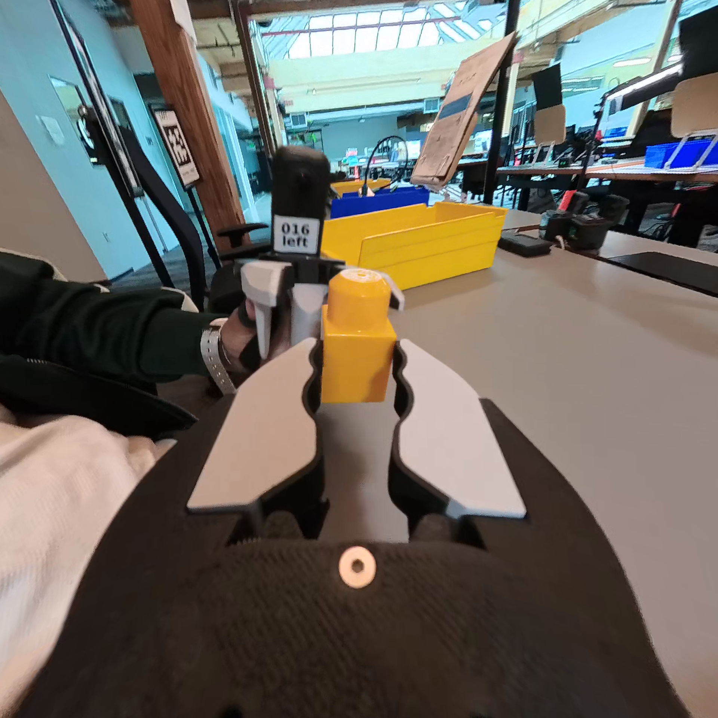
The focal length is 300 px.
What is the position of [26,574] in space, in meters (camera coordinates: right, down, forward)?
(-0.179, 0.116, 0.162)

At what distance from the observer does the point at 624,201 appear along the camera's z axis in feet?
1.856

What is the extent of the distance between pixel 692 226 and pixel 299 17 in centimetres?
601.5

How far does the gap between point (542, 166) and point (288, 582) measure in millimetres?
3013

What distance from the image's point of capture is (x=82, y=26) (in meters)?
3.555

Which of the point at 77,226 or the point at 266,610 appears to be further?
the point at 77,226

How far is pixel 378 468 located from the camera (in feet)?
0.764

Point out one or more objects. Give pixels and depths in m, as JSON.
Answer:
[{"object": "blue bin", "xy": [379, 202], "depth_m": 0.853}, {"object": "dark green sleeve", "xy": [101, 334], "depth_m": 0.314}, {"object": "yellow bin", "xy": [419, 241], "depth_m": 0.477}, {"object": "grey table", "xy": [543, 349], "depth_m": 0.342}, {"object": "yellow block", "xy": [355, 363], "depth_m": 0.132}]

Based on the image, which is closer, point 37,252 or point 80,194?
point 37,252

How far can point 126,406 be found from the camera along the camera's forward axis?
12.35 inches

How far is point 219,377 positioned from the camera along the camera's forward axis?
304 millimetres

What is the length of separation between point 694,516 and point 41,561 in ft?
1.250

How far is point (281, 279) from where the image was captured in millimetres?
154

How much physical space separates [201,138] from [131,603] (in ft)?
6.510

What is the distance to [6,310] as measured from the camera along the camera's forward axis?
0.945 feet

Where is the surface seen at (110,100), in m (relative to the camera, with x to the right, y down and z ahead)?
(-3.252, -3.389, 3.943)

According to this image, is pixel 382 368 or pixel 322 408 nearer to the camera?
pixel 382 368

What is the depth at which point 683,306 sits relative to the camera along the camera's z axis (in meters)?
0.388
